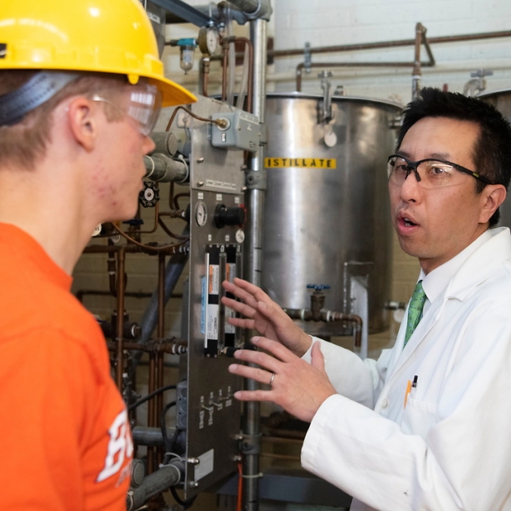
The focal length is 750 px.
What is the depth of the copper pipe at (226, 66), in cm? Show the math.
Edge pixels: (227, 38), (226, 102)
True size: about 21.3 cm
Size in the image = sqrt((227 - 226)^2 + (102 - 38)^2) = 64 px
Distance from the camera = focal length * true size / size in the image = 750 * 21.3 / 64 = 249.6 cm
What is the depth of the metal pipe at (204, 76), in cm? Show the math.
Edge pixels: (205, 56), (202, 95)
True size: about 14.8 cm
Size in the image = sqrt((205 - 202)^2 + (95 - 56)^2) = 39 px
Distance from the camera = focal length * true size / size in the image = 750 * 14.8 / 39 = 284.6 cm
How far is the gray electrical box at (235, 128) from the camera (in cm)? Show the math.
Edge pixels: (210, 131), (261, 131)
True size: about 14.5 cm
Size in the image = 261 - 210 = 51 px
Distance from the camera = focal length * true size / size in the image = 750 * 14.5 / 51 = 213.2 cm
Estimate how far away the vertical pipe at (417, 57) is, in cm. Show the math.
Edge pixels: (421, 23), (415, 98)
True size: about 30.5 cm
Size in the image = sqrt((421 - 415)^2 + (98 - 23)^2) = 75 px
Distance from the camera = focal length * true size / size in the image = 750 * 30.5 / 75 = 305.0 cm
